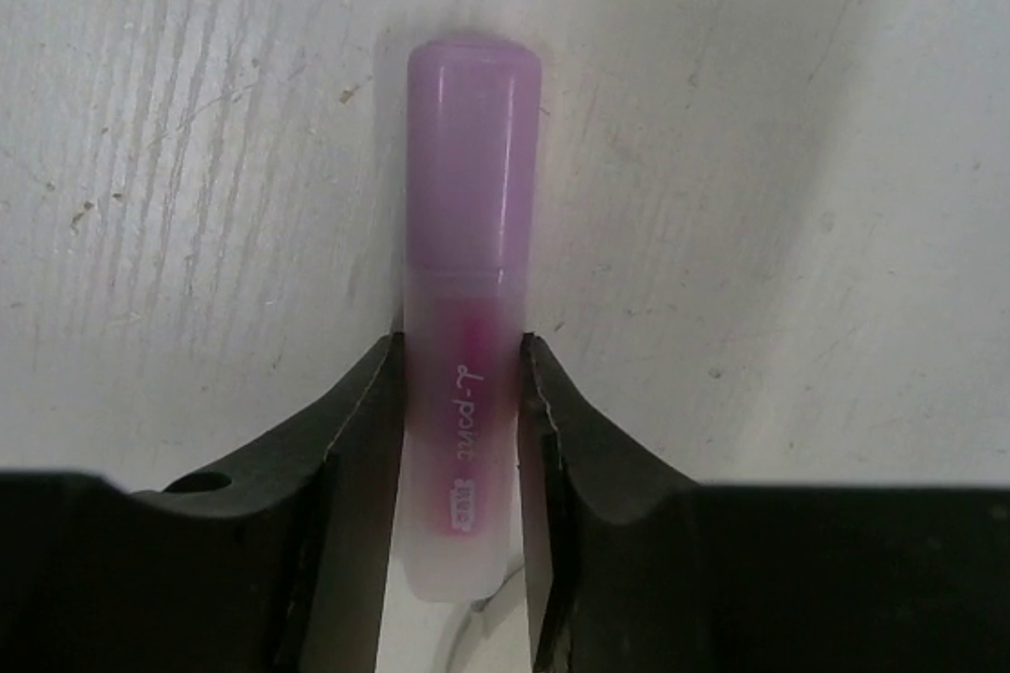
Input: how wide would u say the pink marker is
[cm] Tell me briefly.
Output: About 2.2cm, judging by the image.
Input: length the pink marker please
[cm] Tell me briefly.
Output: Roughly 11.5cm.
Input: What is the depth value of the pink marker, in cm? Tell me briefly.
Output: Maybe 12.2cm.
